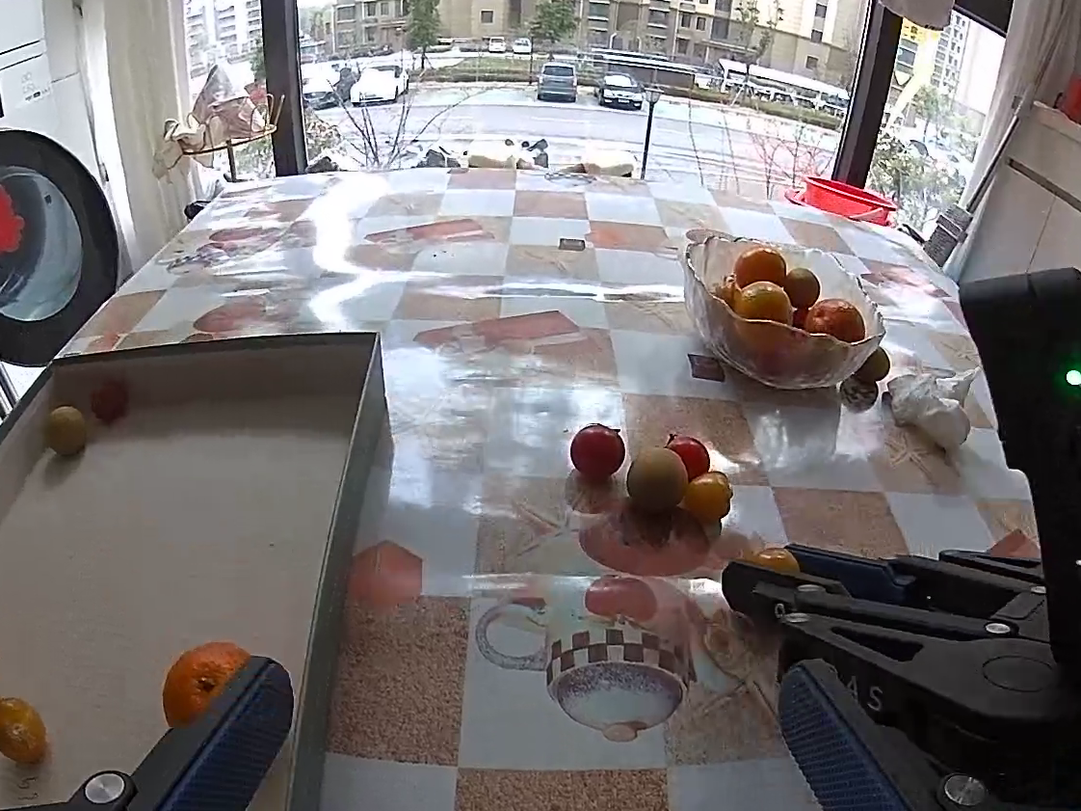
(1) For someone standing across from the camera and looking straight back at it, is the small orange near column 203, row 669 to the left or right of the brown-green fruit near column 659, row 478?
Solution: right
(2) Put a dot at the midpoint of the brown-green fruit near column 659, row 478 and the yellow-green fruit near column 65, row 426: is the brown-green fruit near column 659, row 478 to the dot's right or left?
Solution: right
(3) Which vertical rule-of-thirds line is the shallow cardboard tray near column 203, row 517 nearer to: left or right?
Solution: left
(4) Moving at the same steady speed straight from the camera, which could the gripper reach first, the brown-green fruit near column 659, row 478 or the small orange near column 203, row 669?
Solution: the small orange
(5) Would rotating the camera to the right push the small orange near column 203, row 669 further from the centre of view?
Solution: yes
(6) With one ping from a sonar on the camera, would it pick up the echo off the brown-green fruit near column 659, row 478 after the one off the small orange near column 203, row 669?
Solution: yes
